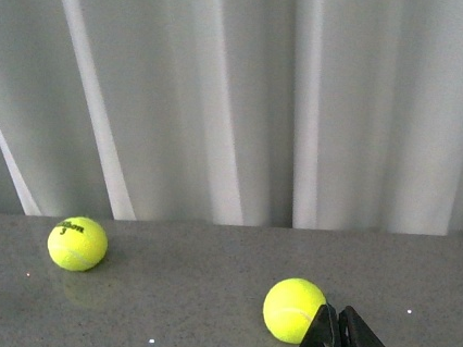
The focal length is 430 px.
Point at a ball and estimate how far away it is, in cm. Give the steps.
Location: (77, 243)
Endpoints: (77, 218), (77, 270)
Size in pixels = 270 - 218 = 52 px
Real size ≈ 6.6 cm
Depth = focal length · real size / size in pixels = 430 · 6.6 / 52 = 54.6 cm
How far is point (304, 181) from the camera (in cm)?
61.3
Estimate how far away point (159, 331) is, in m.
0.478
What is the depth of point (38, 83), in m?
0.581
